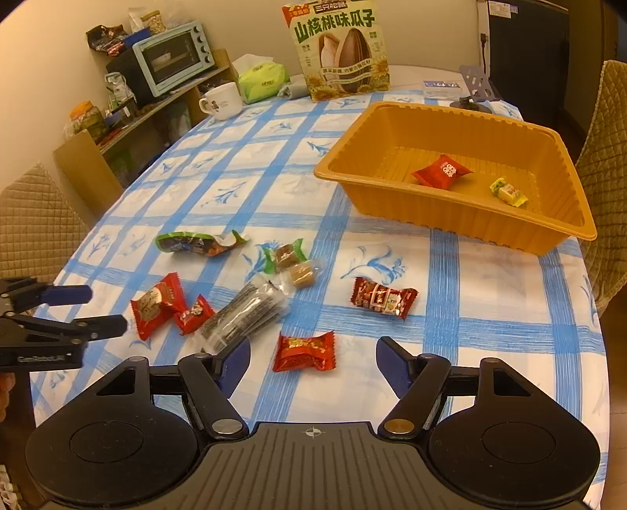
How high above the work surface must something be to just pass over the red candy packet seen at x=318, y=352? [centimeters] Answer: 1.9
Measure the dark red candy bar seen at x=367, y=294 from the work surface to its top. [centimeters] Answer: 1.7
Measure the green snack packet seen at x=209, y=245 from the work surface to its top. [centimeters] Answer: 3.6
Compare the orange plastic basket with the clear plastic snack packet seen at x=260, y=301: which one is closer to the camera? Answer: clear plastic snack packet
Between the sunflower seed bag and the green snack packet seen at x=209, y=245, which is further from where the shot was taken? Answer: sunflower seed bag
